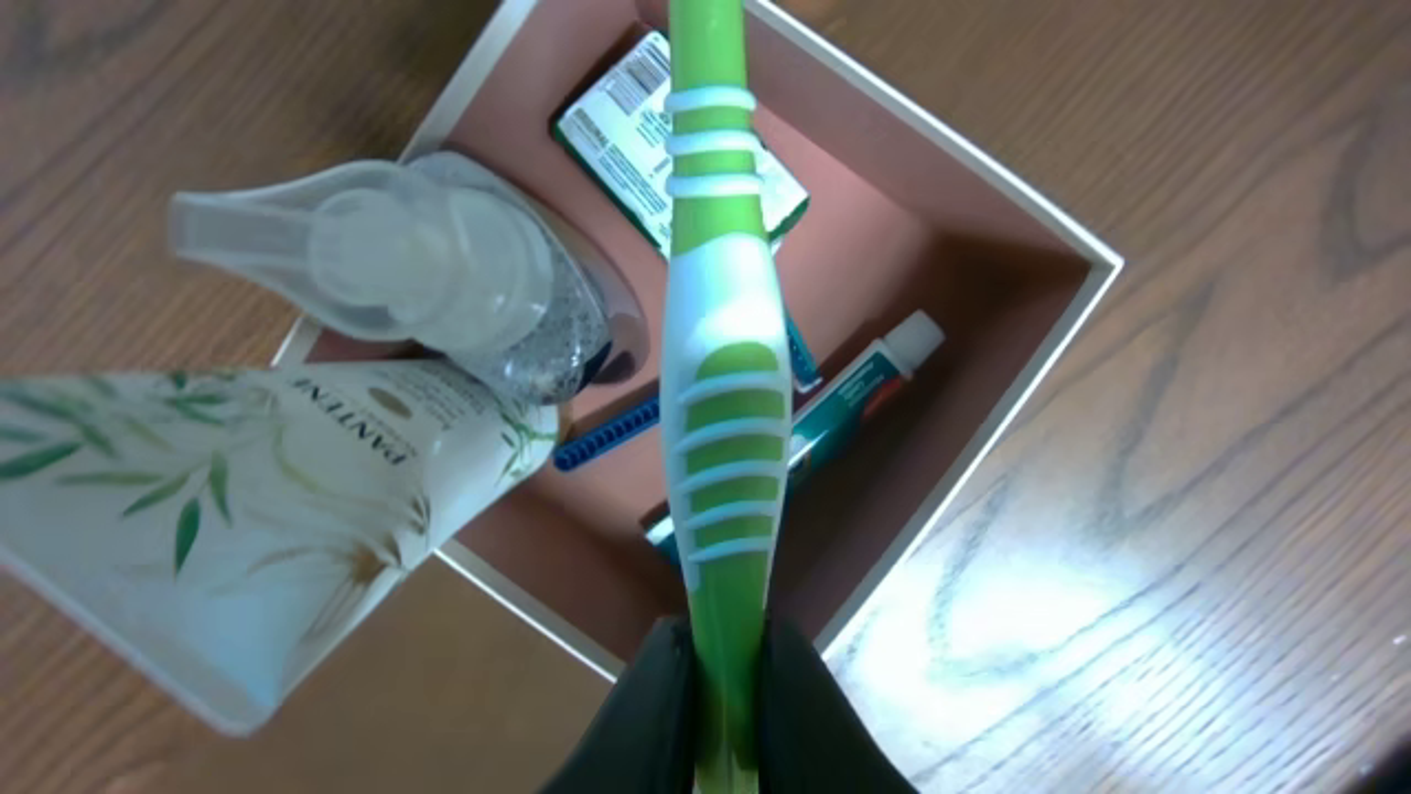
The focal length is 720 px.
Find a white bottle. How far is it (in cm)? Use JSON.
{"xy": [408, 252], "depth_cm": 14.6}
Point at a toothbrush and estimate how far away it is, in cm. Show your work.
Pixel: (728, 384)
Edges: (662, 397), (790, 397)
Apparent span = 790 - 662 = 128 px
True span: about 1.4 cm
Distance = focal length * true span / apparent span = 720 * 1.4 / 128 = 7.9 cm
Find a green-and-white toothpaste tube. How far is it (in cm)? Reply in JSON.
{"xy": [830, 420], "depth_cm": 27.7}
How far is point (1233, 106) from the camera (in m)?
0.279
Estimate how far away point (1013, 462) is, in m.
0.296
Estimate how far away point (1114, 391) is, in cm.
29.1
